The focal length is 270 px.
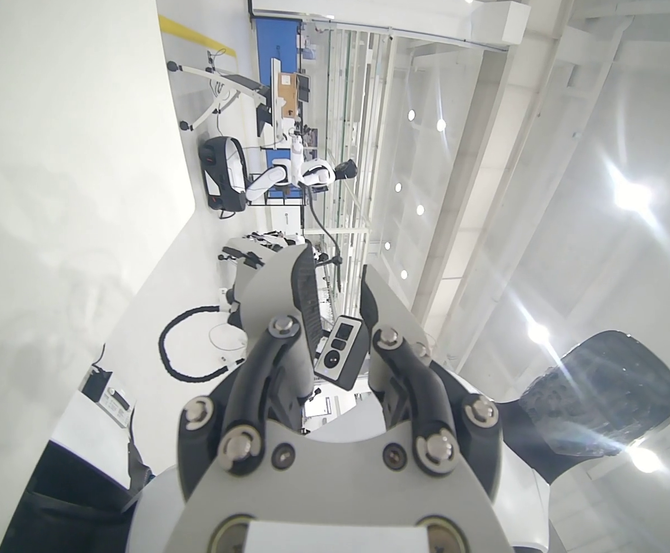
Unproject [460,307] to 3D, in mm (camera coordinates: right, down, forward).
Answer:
(2451, 607, 5116)

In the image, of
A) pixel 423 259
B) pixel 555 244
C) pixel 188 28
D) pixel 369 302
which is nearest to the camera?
pixel 369 302

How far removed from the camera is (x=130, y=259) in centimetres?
40.6

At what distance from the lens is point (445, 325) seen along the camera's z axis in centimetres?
564.1

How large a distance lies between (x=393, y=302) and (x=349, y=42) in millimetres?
6795

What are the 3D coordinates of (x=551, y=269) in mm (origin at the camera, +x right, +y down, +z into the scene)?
(2875, -85, 3376)

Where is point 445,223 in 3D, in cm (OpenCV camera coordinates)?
(214.2, -102.5, 507.5)

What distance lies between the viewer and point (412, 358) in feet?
0.27

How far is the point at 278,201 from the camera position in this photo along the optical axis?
16.888 feet

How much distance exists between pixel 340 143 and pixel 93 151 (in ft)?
21.64

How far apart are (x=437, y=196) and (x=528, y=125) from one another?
1.90 metres

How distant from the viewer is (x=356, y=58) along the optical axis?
199.07 inches

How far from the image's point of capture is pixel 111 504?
0.63 meters

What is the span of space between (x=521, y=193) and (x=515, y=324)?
196.2cm

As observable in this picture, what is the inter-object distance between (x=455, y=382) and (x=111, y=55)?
1.828 ft

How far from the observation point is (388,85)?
5013 mm

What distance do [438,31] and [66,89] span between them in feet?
16.65

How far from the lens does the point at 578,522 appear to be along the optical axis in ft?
10.13

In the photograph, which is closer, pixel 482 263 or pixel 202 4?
pixel 202 4

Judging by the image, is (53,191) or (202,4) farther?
(202,4)

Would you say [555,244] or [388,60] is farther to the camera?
[388,60]

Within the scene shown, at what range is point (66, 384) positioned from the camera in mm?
278

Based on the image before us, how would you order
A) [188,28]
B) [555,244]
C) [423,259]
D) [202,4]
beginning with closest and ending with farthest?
1. [188,28]
2. [202,4]
3. [555,244]
4. [423,259]
